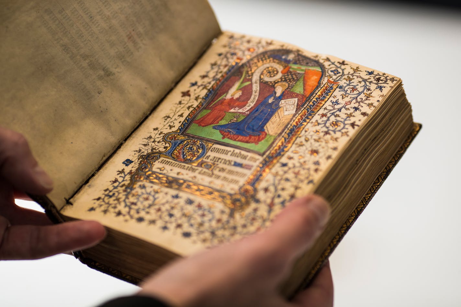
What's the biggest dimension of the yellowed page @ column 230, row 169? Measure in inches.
7.3
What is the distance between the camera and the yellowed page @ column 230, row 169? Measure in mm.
350
